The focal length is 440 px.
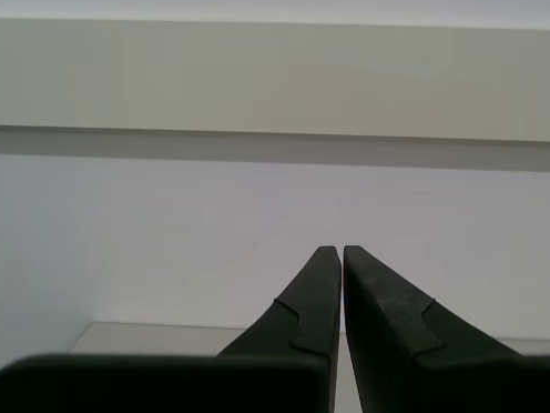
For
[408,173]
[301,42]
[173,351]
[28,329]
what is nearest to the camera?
[301,42]

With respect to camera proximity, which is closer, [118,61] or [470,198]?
[118,61]

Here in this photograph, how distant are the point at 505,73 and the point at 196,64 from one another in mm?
328

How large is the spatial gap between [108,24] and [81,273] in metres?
0.33

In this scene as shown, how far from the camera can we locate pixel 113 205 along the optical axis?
567 millimetres

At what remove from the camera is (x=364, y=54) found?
44.7 cm

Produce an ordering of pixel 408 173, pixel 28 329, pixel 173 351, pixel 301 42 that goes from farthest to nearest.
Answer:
pixel 28 329 > pixel 173 351 > pixel 408 173 > pixel 301 42

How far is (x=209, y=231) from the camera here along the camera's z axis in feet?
1.88

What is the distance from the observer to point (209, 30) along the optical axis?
0.45 metres

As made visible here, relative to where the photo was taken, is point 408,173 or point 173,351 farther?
point 173,351

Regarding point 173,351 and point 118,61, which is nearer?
point 118,61

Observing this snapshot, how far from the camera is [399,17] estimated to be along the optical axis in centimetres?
46.8

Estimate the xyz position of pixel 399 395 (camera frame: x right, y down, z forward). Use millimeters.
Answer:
(18, 27, 63)

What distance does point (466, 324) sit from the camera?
0.06 metres

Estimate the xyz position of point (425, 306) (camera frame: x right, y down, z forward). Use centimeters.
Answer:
(2.5, 1.7, 7.1)

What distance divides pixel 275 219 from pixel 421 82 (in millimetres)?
240

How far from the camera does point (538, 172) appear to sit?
0.52 m

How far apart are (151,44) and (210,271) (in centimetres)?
29.2

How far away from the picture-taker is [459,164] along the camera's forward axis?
1.722 ft

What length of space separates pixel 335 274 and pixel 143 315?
1.925ft

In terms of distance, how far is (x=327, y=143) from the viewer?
52.4 cm

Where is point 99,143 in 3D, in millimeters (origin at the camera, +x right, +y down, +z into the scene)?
(-213, -76, 538)

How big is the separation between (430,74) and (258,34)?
0.19m
